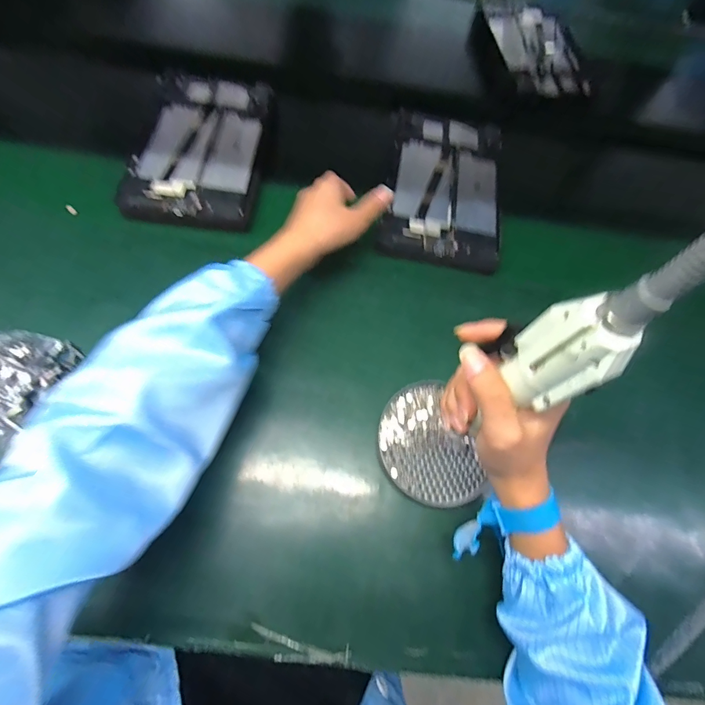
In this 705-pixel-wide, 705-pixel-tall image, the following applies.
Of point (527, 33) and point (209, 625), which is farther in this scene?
point (527, 33)

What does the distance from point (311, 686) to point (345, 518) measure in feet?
0.765

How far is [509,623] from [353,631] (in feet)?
0.409

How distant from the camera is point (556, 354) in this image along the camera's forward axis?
19.6 cm

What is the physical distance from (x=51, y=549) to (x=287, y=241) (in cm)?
27.1

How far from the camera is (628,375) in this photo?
0.468m

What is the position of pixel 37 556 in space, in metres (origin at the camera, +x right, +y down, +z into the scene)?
(-0.155, 0.100, 0.188)

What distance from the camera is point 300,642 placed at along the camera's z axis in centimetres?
31.1

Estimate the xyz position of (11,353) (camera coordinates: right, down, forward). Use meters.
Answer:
(-0.327, 0.001, 0.365)

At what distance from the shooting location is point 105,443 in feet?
0.723

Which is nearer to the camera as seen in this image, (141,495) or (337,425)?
(141,495)

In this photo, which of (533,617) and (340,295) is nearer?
(533,617)

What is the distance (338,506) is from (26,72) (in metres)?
0.944

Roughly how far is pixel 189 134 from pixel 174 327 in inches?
14.26

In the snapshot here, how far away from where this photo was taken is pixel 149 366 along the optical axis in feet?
0.821

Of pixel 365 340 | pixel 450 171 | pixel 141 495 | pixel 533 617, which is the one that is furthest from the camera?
pixel 450 171

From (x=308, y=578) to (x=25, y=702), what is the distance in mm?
195

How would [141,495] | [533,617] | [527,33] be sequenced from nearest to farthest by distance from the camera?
1. [141,495]
2. [533,617]
3. [527,33]

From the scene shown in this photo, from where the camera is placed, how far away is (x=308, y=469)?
366 millimetres

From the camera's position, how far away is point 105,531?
8.58 inches

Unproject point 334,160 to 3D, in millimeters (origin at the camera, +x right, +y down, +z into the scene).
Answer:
(-27, -287, 570)

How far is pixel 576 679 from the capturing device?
0.253m

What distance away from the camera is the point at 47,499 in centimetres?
19.4
